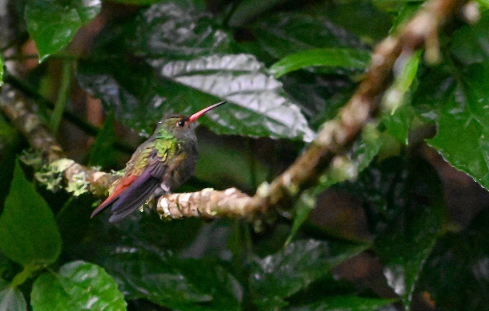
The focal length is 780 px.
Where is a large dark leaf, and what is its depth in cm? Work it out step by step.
Pixel: (242, 93)
Edges: (151, 61), (313, 133)
Apparent span = sqrt((313 - 151)^2 + (133 - 61)^2) = 177 px
Physical span: about 10.3 cm
Distance = focal length * physical span / apparent span = 780 * 10.3 / 177 = 45.4 cm
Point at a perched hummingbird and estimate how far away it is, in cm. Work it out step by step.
Pixel: (156, 165)
Edges: (108, 220), (222, 101)
Apparent span = sqrt((222 - 108)^2 + (220 - 101)^2) = 165 px
Physical span: about 9.0 cm
Distance = focal length * physical span / apparent span = 780 * 9.0 / 165 = 42.5 cm
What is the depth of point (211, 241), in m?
0.571
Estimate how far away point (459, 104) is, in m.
0.404
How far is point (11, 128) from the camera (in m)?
0.504
